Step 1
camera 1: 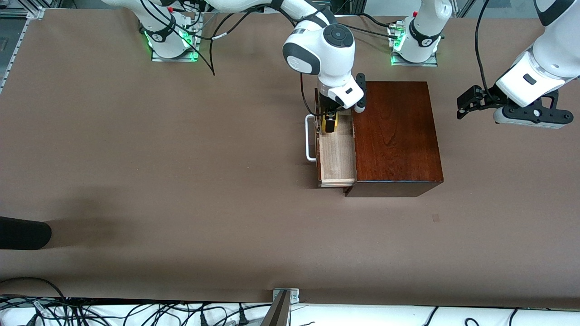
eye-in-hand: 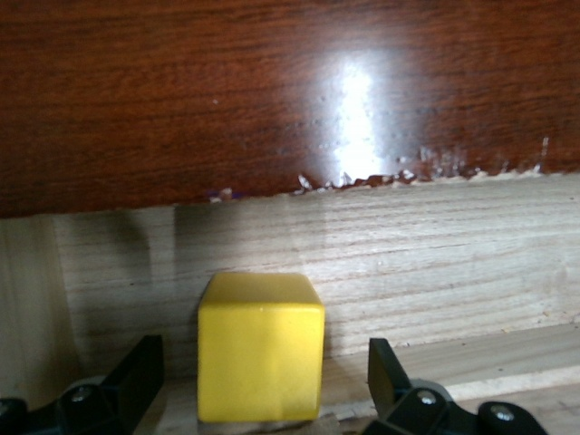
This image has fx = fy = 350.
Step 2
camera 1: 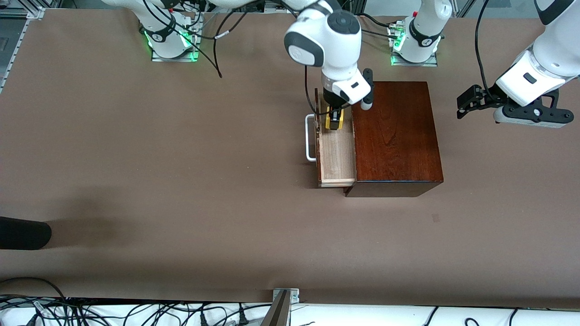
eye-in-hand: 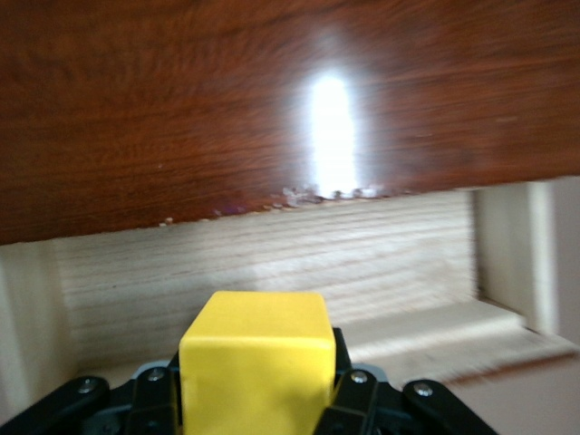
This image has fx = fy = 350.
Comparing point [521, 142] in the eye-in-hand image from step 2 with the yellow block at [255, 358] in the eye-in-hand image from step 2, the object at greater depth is point [521, 142] in the eye-in-hand image from step 2.
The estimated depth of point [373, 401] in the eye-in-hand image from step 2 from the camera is ten centimetres.
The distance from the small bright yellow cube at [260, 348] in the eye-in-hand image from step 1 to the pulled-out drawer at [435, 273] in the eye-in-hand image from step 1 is eleven centimetres.
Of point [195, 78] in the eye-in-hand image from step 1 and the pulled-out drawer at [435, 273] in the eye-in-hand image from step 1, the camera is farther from the pulled-out drawer at [435, 273] in the eye-in-hand image from step 1.
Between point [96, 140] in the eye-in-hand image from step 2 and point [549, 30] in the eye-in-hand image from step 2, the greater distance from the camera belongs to point [549, 30] in the eye-in-hand image from step 2.
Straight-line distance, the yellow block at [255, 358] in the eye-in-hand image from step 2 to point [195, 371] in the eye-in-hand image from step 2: two centimetres.
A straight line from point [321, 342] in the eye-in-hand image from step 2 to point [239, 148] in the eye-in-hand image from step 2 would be nine centimetres long.
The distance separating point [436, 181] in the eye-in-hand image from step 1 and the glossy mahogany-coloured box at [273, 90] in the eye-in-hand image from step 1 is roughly five centimetres.
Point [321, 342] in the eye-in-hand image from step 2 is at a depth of twelve centimetres.
